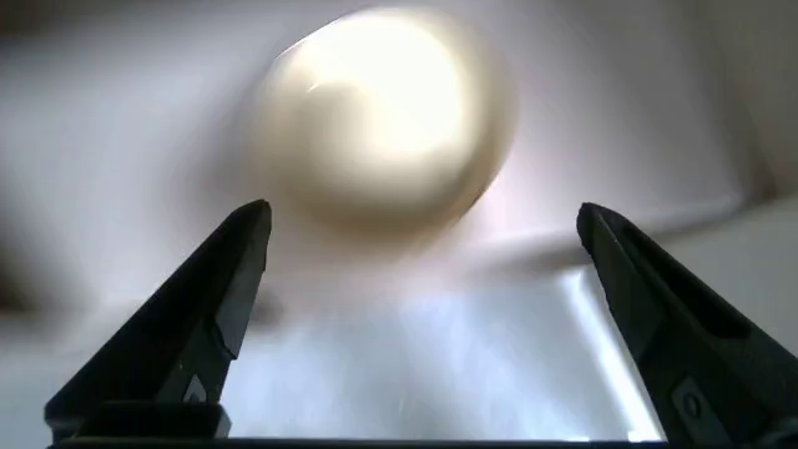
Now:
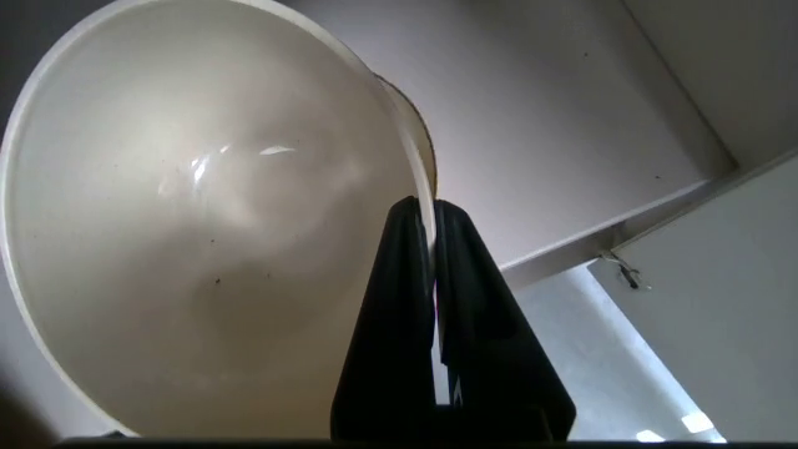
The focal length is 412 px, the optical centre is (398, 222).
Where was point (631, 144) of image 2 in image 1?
[685, 154]
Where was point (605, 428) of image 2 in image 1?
[560, 425]
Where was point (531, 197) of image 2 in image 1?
[583, 182]
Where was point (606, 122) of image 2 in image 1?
[667, 130]
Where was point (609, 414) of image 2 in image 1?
[567, 413]
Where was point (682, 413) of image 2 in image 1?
[633, 425]
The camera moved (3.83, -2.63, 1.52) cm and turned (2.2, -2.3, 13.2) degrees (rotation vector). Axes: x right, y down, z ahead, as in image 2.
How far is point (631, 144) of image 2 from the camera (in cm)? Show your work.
In image 1: (685, 154)
Lens distortion: small
Corrected for the turn = (685, 154) rotated by (-2.2, 2.3, -13.2) degrees = (685, 102)
Parallax in x = 685 - 631 = 54 px
Pixels from centre = 685 - 398 = 287 px
Depth = (focal length × move right - pixels from centre × move ahead) / parallax = (412 × 3.83 - 287 × 1.52) / 54 = (1577.96 - 436.24) / 54 = 1141.72 / 54 = 21.1 cm
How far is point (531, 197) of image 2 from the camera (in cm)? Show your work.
In image 1: (583, 182)
Lens distortion: small
Corrected for the turn = (583, 182) rotated by (-2.2, 2.3, -13.2) degrees = (590, 154)
Parallax in x = 590 - 531 = 59 px
Pixels from centre = 590 - 398 = 192 px
Depth = (focal length × move right - pixels from centre × move ahead) / parallax = (412 × 3.83 - 192 × 1.52) / 59 = (1577.96 - 291.84) / 59 = 1286.12 / 59 = 21.8 cm
